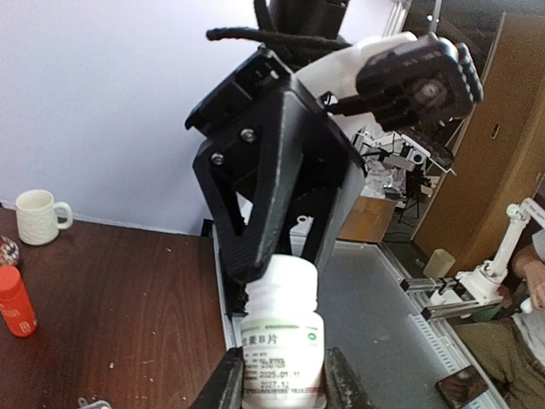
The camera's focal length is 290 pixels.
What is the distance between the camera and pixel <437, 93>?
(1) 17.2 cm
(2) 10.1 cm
2
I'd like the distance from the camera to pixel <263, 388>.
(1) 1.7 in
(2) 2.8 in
2
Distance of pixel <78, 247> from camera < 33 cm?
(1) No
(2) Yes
1
